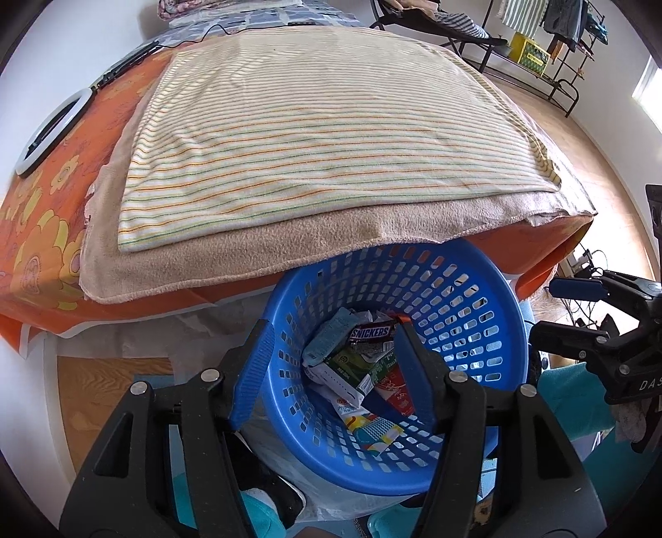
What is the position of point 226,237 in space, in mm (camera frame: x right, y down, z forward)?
(-66, -15, 152)

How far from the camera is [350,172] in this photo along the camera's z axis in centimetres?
18.1

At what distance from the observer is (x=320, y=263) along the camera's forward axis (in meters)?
0.23

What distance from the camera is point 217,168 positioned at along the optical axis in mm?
172

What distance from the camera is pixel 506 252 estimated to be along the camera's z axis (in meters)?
0.33

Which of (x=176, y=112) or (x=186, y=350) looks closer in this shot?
(x=176, y=112)

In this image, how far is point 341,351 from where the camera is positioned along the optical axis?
0.36 m

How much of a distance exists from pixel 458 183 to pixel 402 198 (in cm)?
6.3

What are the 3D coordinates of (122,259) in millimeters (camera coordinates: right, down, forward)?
(-149, -1, 136)

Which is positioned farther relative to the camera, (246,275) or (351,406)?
(351,406)

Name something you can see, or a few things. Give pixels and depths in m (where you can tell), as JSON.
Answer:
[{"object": "white ring light", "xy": [50, 137]}, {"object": "round blue perforated plastic basket", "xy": [464, 306], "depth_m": 0.277}, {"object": "overhanging tan fleece blanket", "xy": [232, 265], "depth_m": 0.152}, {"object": "orange flowered bedsheet", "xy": [41, 232]}, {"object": "colourful crumpled wrapper", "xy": [372, 431], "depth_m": 0.234}]

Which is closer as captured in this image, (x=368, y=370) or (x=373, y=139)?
(x=373, y=139)

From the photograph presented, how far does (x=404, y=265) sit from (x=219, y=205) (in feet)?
0.72

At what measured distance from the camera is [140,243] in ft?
0.45

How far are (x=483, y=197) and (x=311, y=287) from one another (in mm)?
188

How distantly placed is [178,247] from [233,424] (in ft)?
0.41

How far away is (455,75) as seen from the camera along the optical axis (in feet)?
1.09

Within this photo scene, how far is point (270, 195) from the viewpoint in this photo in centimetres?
16.4
